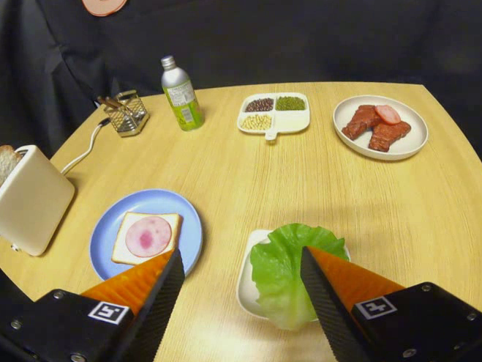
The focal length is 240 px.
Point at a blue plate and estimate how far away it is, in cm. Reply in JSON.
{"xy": [148, 201], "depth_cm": 38.8}
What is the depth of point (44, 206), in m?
0.353
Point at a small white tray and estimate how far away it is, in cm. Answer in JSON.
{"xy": [290, 121], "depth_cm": 48.2}
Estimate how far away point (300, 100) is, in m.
0.536
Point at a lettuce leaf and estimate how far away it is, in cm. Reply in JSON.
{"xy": [284, 302], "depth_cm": 20.0}
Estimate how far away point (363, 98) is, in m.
0.468
